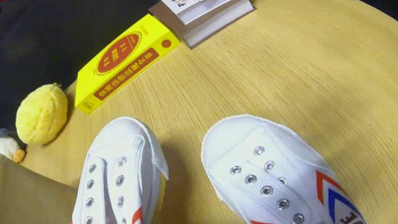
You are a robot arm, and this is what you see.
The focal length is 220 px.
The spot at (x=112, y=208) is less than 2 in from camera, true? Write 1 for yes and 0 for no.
0
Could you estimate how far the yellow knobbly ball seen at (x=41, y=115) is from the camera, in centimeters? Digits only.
43.1
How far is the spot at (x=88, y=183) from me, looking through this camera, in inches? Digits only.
6.4
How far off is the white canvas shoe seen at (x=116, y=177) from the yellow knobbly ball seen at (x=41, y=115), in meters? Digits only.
0.410
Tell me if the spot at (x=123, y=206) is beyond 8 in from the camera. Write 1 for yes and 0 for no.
0
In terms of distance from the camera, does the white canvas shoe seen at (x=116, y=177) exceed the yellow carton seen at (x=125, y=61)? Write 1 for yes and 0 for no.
0
